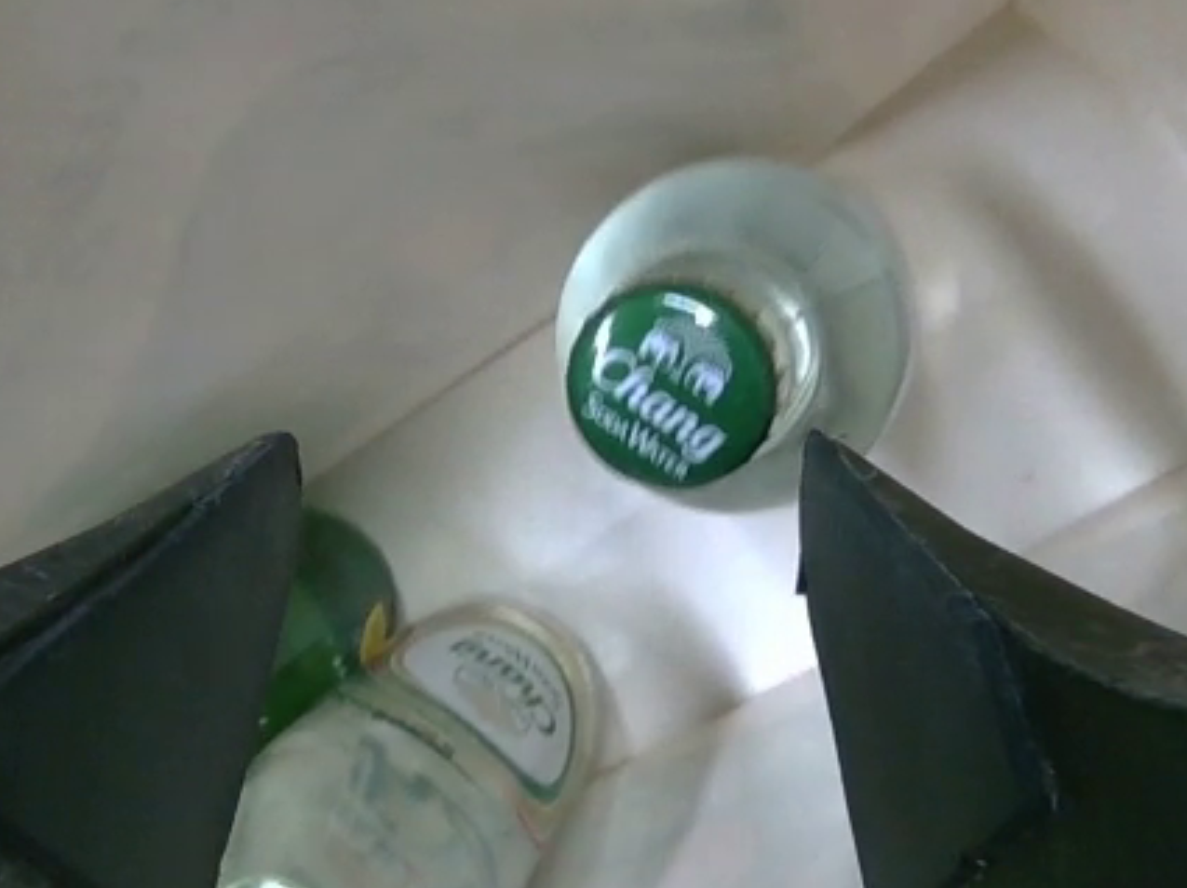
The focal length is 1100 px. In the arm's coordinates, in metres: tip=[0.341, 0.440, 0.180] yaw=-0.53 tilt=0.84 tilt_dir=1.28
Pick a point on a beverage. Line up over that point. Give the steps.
Beverage: pixel (666, 386)
Going straight down, the gripper lands at: (721, 351)
Offset right in the picture ≈ 0.018 m (measured in the arm's xy plane; from this camera angle, the point appears left of the landing spot)
Offset up in the picture ≈ 0.011 m (measured in the arm's xy plane; from this camera angle, the point appears below the landing spot)
Picture right, in the arm's axes = (cos(yaw), sin(yaw)) = (cos(-0.53), sin(-0.53)) = (0.863, -0.506)
Picture up, in the arm's axes = (-sin(yaw), cos(yaw)) = (0.506, 0.863)
Move = offset right × picture right + offset up × picture up = 0.018 × (0.863, -0.506) + 0.011 × (0.506, 0.863) = (0.021, 0.000) m
Target = tip + move = (0.341, 0.440) + (0.021, 0.000) = (0.362, 0.440) m
Distance to move = √(0.021² + 0.000²) = 0.021 m
Already lined up (within 0.02 m)? 0.021 ≥ 0.02, so no
